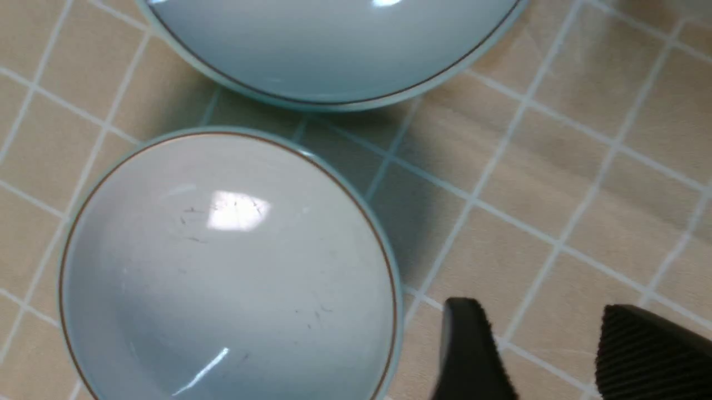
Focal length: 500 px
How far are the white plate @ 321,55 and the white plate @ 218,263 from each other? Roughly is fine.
about 10 centimeters
